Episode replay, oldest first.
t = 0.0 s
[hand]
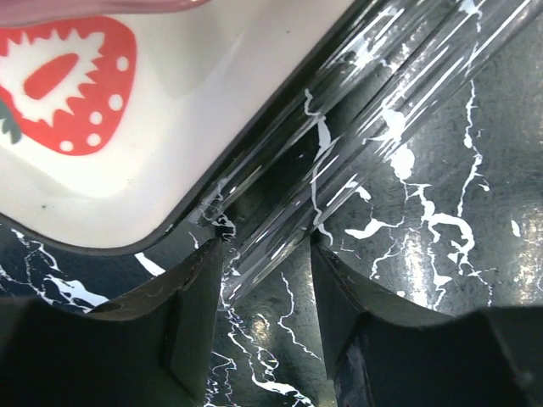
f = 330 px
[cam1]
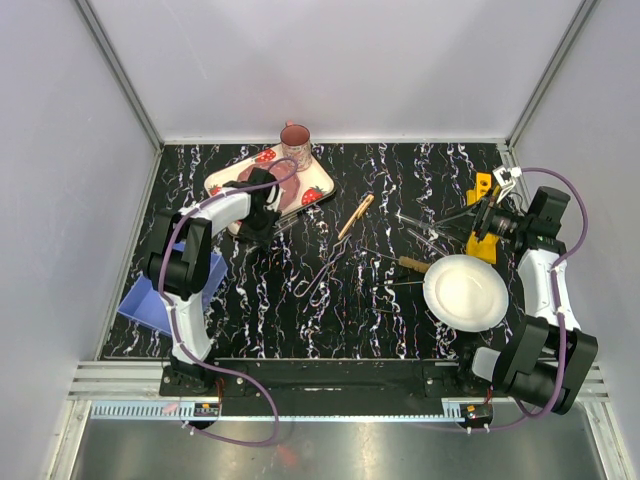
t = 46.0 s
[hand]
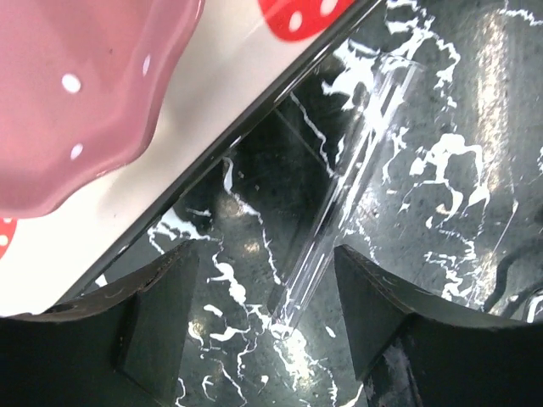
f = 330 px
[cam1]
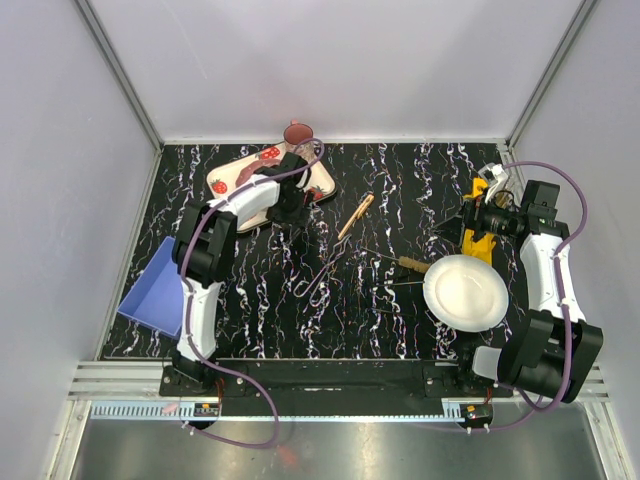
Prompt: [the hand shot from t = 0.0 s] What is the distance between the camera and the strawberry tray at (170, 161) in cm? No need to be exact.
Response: 12 centimeters

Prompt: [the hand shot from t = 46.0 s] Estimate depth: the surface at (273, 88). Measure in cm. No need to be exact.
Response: 12 centimeters

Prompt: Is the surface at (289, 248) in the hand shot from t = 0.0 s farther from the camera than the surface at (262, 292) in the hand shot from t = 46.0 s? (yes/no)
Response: no

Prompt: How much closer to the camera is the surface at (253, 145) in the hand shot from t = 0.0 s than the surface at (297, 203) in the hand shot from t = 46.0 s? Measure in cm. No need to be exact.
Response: 3 centimeters

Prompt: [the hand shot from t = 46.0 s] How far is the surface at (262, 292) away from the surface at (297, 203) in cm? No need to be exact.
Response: 6 centimeters

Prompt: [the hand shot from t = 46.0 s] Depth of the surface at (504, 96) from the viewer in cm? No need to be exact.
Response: 13 centimeters

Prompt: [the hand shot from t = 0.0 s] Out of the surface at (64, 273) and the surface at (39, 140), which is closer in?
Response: the surface at (39, 140)

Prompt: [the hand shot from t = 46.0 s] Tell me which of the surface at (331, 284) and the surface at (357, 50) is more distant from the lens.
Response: the surface at (331, 284)

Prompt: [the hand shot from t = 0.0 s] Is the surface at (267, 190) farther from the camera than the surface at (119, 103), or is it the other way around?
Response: the surface at (267, 190)

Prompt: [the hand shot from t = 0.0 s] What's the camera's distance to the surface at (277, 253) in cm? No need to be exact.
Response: 16 centimeters

